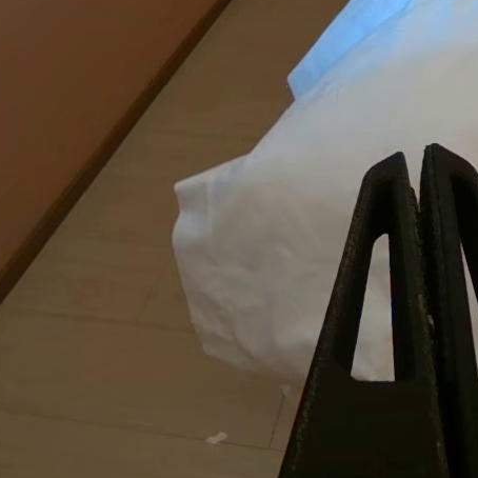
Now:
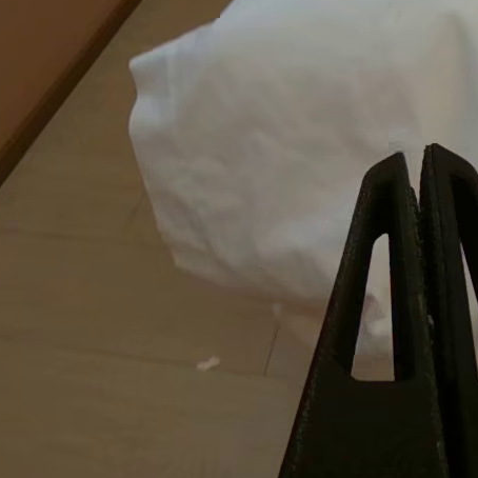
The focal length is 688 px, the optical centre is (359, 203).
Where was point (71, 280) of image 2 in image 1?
[91, 358]
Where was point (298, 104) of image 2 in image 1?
[312, 225]
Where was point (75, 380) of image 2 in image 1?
[94, 453]
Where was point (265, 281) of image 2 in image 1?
[281, 366]
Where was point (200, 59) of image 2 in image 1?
[234, 187]
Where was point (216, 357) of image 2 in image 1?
[224, 432]
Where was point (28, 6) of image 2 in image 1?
[58, 106]
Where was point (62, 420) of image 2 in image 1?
out of view
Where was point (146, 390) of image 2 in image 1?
[160, 462]
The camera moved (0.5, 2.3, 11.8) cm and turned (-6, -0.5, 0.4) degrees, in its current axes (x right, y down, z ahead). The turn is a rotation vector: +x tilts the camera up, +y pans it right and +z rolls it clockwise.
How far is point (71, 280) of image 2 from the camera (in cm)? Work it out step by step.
In image 1: (91, 358)
Lens distortion: small
With the camera's turn undone = (91, 358) rotated by (6, 0.5, -0.4) degrees = (103, 285)
Shift in x = 103 - 71 = 32 px
Pixels from centre = 103 - 359 = -256 px
Depth = (focal length * move right - pixels from centre * move ahead) / shift = (688 * 0.5 - (-256) * 11.8) / 32 = (344 - (-3020.8)) / 32 = 3364.8 / 32 = 105.2 cm
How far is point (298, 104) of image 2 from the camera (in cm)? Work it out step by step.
In image 1: (312, 225)
Lens distortion: small
With the camera's turn undone = (312, 225) rotated by (6, 0.5, -0.4) degrees = (318, 153)
Shift in y = 153 - 104 = 49 px
Pixels from centre = 153 - 203 = -50 px
Depth = (focal length * move down - pixels from centre * move ahead) / shift = (688 * 2.3 - (-50) * 11.8) / 49 = (1582.4 - (-590)) / 49 = 2172.4 / 49 = 44.3 cm
